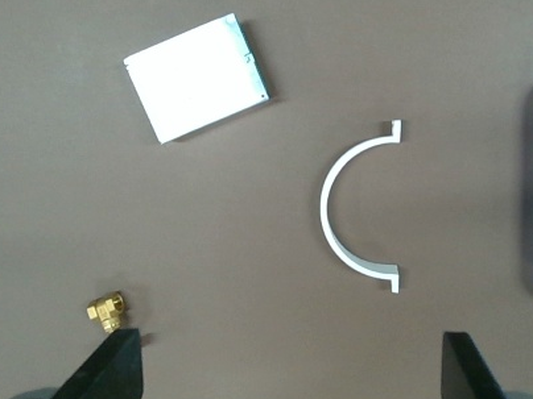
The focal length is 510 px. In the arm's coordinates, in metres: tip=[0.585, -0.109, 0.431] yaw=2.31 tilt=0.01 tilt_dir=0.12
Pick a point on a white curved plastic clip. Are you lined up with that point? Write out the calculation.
White curved plastic clip: pixel (381, 271)
Where the gripper would land: (316, 184)
Error right in the image ≈ 0.074 m
Error up in the image ≈ -0.101 m
Image right, in the arm's axes = (cos(yaw), sin(yaw)) = (cos(2.31), sin(2.31)) = (-0.674, 0.739)
Image up, in the arm's axes = (-sin(yaw), cos(yaw)) = (-0.739, -0.674)
Move = error right × image right + error up × image up = 0.074 × (-0.674, 0.739) + (-0.101) × (-0.739, -0.674) = (0.025, 0.123) m
Target = tip + move = (0.585, -0.109) + (0.025, 0.123) = (0.610, 0.014) m
Distance to move = √(0.025² + 0.123²) = 0.126 m
Lined up (within 0.02 m)? 0.126 ≥ 0.02, so no
